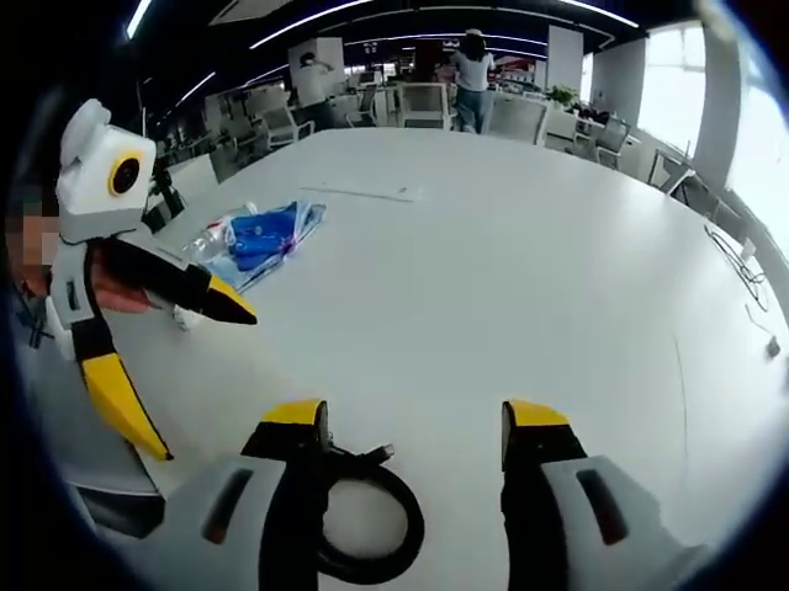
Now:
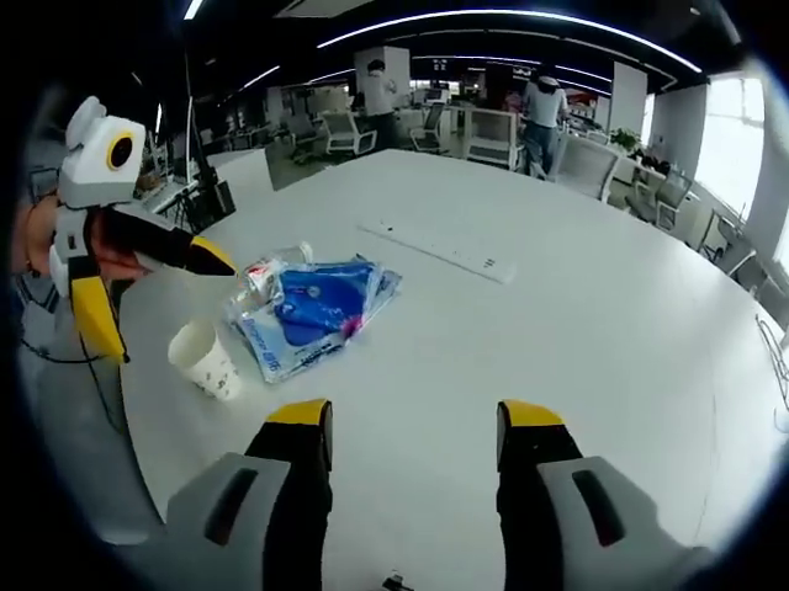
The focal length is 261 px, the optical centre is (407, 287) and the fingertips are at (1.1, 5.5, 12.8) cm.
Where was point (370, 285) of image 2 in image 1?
[299, 212]
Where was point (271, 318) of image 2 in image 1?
[227, 258]
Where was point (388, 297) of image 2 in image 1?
[316, 224]
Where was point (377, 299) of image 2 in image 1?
[307, 225]
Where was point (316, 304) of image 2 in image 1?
[260, 238]
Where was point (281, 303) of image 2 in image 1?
[234, 243]
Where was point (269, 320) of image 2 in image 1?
[225, 260]
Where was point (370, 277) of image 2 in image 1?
[298, 207]
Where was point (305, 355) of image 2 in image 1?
[252, 272]
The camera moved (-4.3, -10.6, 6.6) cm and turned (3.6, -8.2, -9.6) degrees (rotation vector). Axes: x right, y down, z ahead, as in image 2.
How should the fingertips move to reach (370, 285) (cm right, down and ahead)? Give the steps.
Match in image 1: (299, 212)
Lens distortion: too large to triangulate
Estimated depth ≈ 30.9 cm
Right of the camera = (x - centre x) × depth / focal length = (370 - 407) × 30.9 / 261 = -4.4 cm
Down from the camera = (y - centre y) × depth / focal length = (285 - 287) × 30.9 / 261 = -0.2 cm
From the fingertips = (right, down, depth) - fingertips = (-4.4, -0.2, 30.9) - (1.1, 5.5, 12.8) = (-5.5, -5.7, 18.1) cm
Is that point where the fingertips would close? no
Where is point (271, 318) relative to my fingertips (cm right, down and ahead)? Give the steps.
Match in image 1: (227, 258)
Lens distortion: too large to triangulate
Estimated depth ≈ 30.8 cm
Right of the camera ≈ -17.8 cm
Down from the camera ≈ 4.0 cm
From the fingertips = (right, down, depth) - fingertips = (-17.8, 4.0, 30.8) - (1.1, 5.5, 12.8) = (-18.9, -1.5, 18.0) cm
Is that point where the fingertips would close? no
